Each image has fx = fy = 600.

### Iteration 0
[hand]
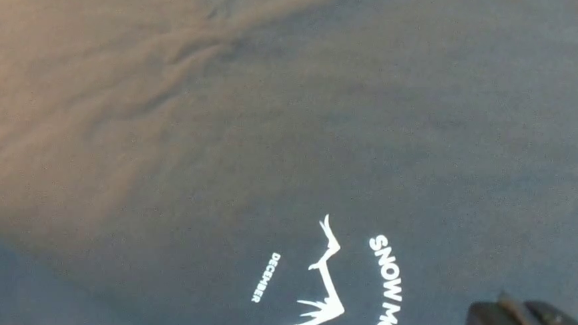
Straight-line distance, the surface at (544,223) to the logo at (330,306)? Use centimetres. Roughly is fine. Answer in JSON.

{"result_cm": 12}

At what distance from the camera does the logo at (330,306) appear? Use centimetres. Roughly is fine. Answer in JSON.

{"result_cm": 32}


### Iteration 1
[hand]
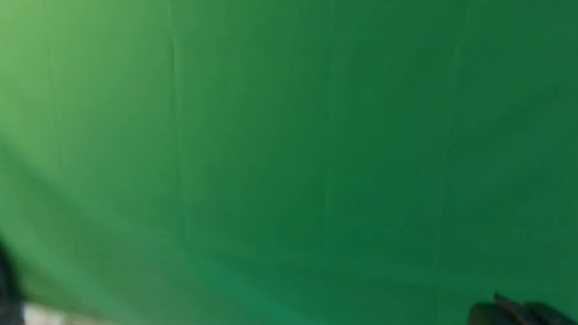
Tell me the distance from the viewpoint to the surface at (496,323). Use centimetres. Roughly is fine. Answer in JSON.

{"result_cm": 11}

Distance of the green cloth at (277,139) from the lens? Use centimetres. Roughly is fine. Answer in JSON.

{"result_cm": 66}

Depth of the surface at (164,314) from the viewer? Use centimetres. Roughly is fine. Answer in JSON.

{"result_cm": 80}


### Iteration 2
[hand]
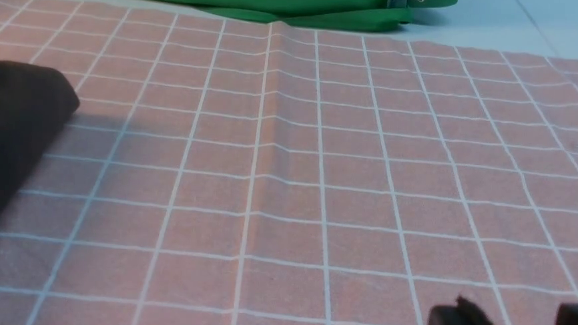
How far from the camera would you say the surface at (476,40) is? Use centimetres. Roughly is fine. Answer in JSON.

{"result_cm": 64}

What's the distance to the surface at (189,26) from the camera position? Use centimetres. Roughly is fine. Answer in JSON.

{"result_cm": 60}

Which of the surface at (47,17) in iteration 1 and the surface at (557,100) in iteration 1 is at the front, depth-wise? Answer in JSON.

{"result": "surface at (557,100) in iteration 1"}

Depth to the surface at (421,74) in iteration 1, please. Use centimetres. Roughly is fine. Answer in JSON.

{"result_cm": 58}

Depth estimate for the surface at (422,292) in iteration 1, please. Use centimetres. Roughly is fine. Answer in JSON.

{"result_cm": 66}

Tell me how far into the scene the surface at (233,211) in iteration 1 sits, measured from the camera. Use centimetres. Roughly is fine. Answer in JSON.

{"result_cm": 72}

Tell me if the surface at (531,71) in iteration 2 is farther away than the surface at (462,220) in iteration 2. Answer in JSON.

{"result": true}

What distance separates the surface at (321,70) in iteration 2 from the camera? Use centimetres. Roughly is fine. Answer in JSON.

{"result_cm": 55}

